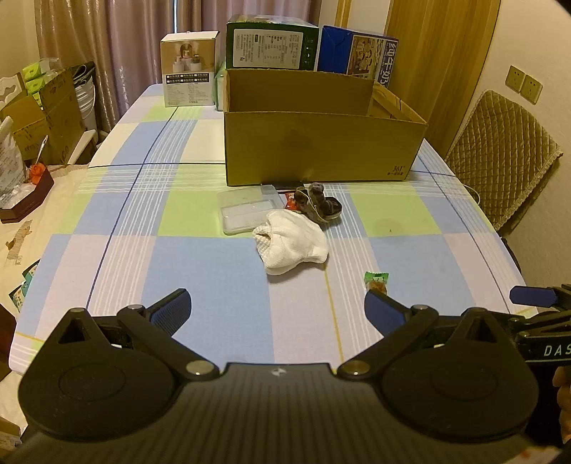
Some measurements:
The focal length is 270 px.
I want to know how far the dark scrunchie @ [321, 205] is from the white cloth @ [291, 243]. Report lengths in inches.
about 3.2 inches
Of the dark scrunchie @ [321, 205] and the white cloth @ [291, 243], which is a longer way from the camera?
the dark scrunchie
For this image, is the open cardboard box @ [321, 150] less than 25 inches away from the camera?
yep
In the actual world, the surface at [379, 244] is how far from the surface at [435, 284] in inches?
about 4.0 inches
